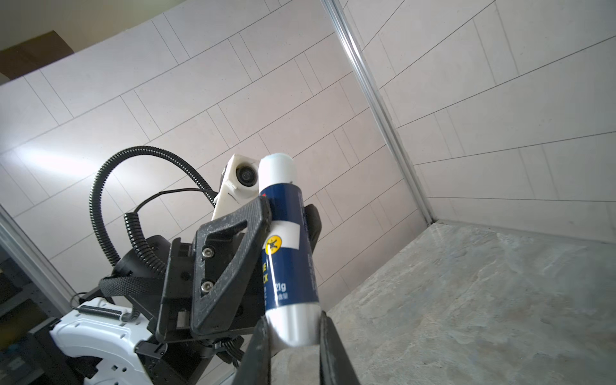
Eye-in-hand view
Q: The blue-and-white glue stick width in m?
A: 0.024 m
Q: How long is the blue-and-white glue stick, as best you can tell in m?
A: 0.092 m
